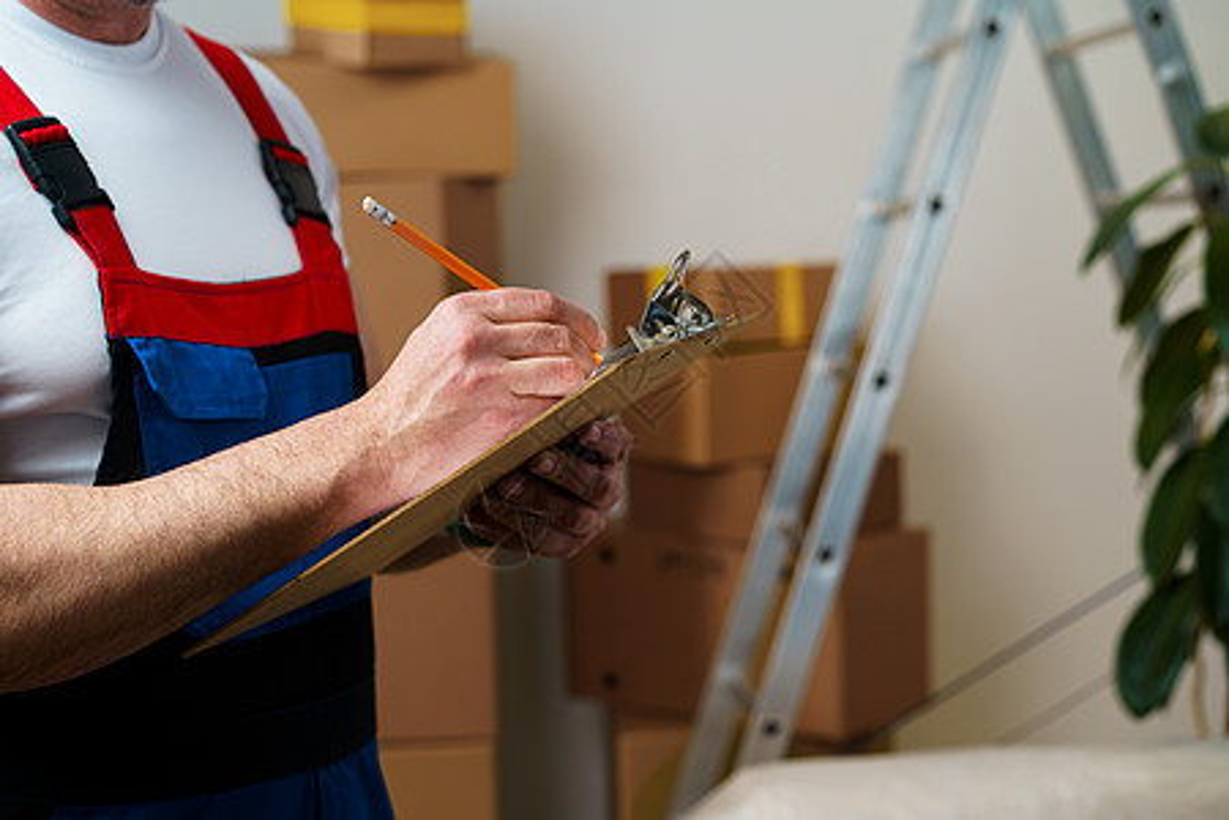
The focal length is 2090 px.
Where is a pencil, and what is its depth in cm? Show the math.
Location: (432, 250)
Edge pixels: (364, 200), (599, 362)
Span in pixels = sqrt((599 - 364)^2 + (362 - 200)^2) = 285 px
Actual span ≈ 13.7 cm
Distance from the camera = focal length * actual span / span in pixels = 2090 * 13.7 / 285 = 100.5 cm
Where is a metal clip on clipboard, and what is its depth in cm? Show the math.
Location: (667, 315)
Edge pixels: (596, 370), (692, 293)
Span in pixels = sqrt((692 - 596)^2 + (370 - 293)^2) = 123 px
Actual span ≈ 5.6 cm
Distance from the camera = focal length * actual span / span in pixels = 2090 * 5.6 / 123 = 95.2 cm
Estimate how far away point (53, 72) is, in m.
1.143
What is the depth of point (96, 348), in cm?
107.1
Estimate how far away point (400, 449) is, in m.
1.007
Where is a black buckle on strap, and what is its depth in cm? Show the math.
Location: (290, 181)
Edge pixels: (269, 140), (326, 222)
Span in pixels = sqrt((326 - 269)^2 + (222 - 140)^2) = 100 px
Actual span ≈ 5.9 cm
Distance from the camera = focal length * actual span / span in pixels = 2090 * 5.9 / 100 = 123.3 cm
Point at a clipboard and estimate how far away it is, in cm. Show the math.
Location: (476, 479)
Edge pixels: (187, 654), (744, 321)
Span in pixels = sqrt((744 - 187)^2 + (654 - 321)^2) = 649 px
Actual span ≈ 29.9 cm
Distance from the camera = focal length * actual span / span in pixels = 2090 * 29.9 / 649 = 96.3 cm
